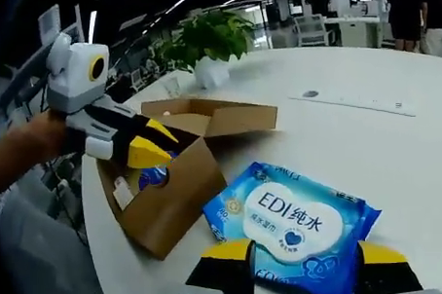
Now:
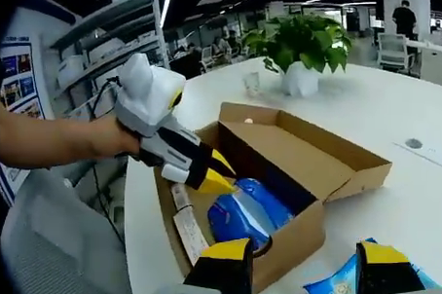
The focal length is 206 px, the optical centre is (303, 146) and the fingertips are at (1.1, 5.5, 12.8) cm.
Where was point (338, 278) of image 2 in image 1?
[226, 195]
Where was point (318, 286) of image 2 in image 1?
[209, 203]
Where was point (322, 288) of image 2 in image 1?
[213, 204]
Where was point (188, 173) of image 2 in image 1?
[112, 144]
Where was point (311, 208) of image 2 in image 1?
[195, 144]
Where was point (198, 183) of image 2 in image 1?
[125, 154]
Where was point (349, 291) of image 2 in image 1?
[242, 208]
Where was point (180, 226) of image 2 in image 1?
[117, 194]
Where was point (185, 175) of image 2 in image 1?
[109, 147]
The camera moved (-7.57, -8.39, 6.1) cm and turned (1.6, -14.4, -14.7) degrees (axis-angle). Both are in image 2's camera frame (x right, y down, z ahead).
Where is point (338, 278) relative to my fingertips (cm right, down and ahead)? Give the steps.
Match in image 1: (226, 195)
Lens distortion: too large to triangulate
Depth by eye ≈ 17.0 cm
Right of the camera ≈ 3.4 cm
Down from the camera ≈ 12.9 cm
Offset = (right, down, depth) - fingertips = (3.4, 12.9, 17.0) - (1.1, 5.5, 12.8) = (2.3, 7.4, 4.2) cm
Between the fingers? no
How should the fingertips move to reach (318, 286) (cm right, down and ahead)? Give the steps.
Match in image 1: (209, 203)
Lens distortion: too large to triangulate
Depth by eye ≈ 16.0 cm
Right of the camera ≈ 1.4 cm
Down from the camera ≈ 13.1 cm
Offset = (right, down, depth) - fingertips = (1.4, 13.1, 16.0) - (1.1, 5.5, 12.8) = (0.3, 7.6, 3.2) cm
Between the fingers? no
